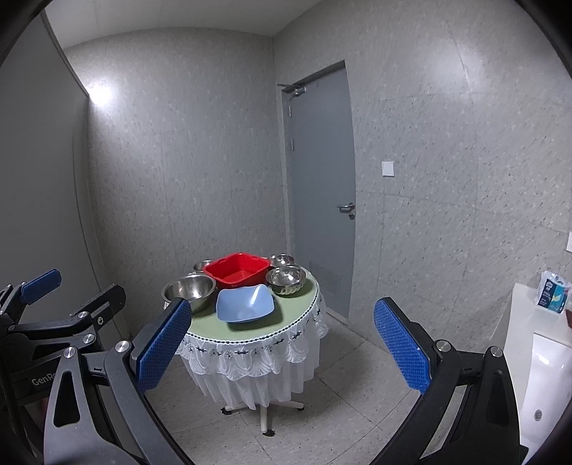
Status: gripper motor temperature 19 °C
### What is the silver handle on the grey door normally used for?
Opening and closing the door.

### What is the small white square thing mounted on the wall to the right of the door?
It looks like a light switch.

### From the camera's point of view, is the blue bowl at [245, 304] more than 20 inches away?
Yes

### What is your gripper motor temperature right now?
19 °C

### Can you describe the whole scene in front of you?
I see a small room with grey walls, a tiled floor and a tall grey door. A round table with a lacy white-edged cloth holds several metal bowls, a red container and a pale blue one. Part of a white sink or basin is on the right, and black gripper parts with blue pads are in the foreground.

